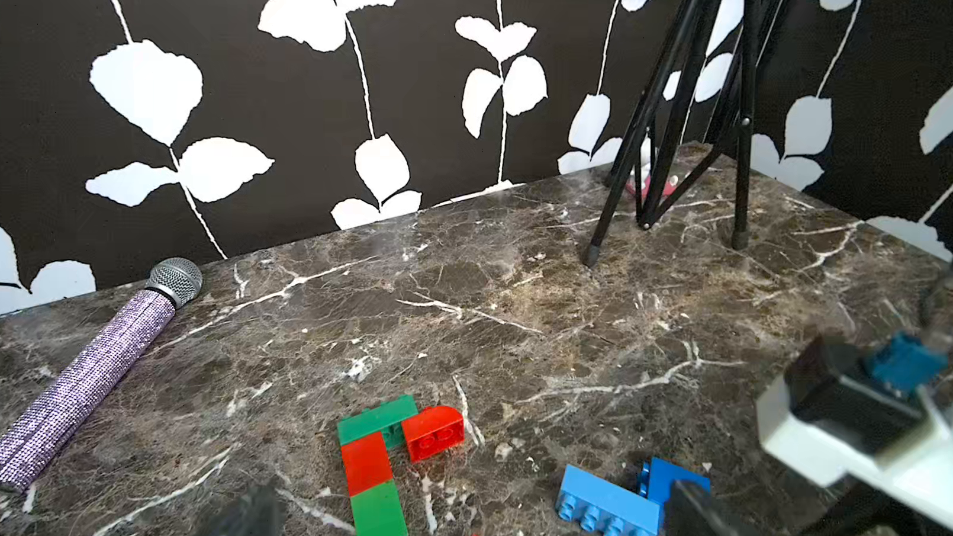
Query: At what distance from the camera does the sequinned microphone appear? [meters] Tell me briefly.
Result: 0.354 meters or so.
Query: Could you tell me whether the round-topped red brick would fit into a gap 0.034 meters wide? Yes or no?
Result: No.
Query: Please give distance of the round-topped red brick at column 434, row 432 from the sequinned microphone at column 84, row 378. [meters] Tell me briefly.
Result: It comes to 0.318 meters.
Query: Report the depth value at the round-topped red brick. [meters] Tell me briefly.
Result: Roughly 0.313 meters.
Query: What's the depth to the veined marble table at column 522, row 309? [meters] Tell me briefly.
Result: Approximately 0.454 meters.
